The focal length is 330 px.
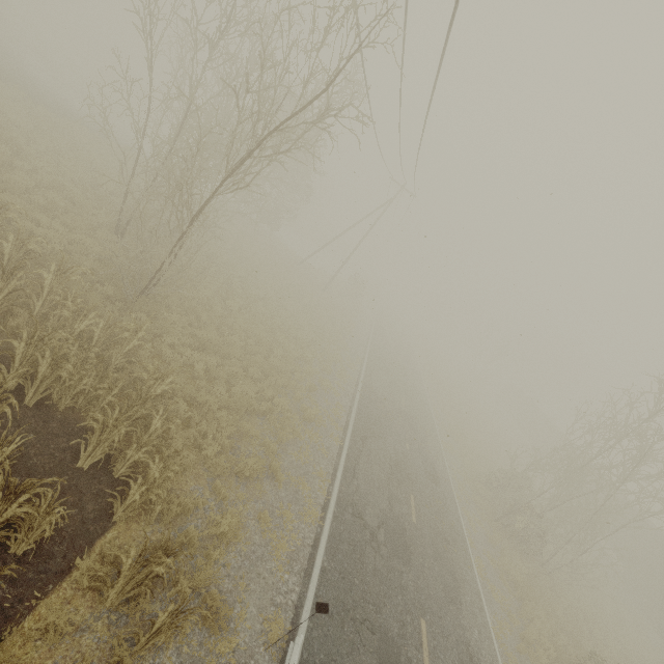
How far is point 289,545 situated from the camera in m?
8.48

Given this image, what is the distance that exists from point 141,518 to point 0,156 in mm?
13915

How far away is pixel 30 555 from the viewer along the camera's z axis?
17.3 feet

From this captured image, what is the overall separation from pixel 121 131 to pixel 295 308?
69.1ft

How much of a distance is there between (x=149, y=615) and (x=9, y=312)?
744 centimetres

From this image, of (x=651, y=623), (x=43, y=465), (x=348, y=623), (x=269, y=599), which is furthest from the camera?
(x=651, y=623)

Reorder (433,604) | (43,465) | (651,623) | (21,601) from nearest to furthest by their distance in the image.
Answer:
(21,601)
(43,465)
(433,604)
(651,623)

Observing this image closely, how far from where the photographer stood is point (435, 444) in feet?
70.5

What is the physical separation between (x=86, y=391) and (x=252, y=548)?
5.18 m

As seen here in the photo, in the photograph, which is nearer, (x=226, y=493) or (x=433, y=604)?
(x=226, y=493)

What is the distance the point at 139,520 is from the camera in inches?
262

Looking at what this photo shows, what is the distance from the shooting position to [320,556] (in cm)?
866

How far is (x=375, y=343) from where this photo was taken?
30.9 m

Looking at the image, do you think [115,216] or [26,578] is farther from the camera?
[115,216]

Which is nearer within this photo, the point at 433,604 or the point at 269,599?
the point at 269,599

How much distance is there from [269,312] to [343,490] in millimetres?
10317

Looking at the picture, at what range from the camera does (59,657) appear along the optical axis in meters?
4.61

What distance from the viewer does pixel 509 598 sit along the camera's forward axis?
536 inches

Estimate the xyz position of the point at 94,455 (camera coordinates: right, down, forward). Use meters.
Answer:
(-4.70, 2.46, 6.58)

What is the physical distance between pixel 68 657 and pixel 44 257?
929 centimetres
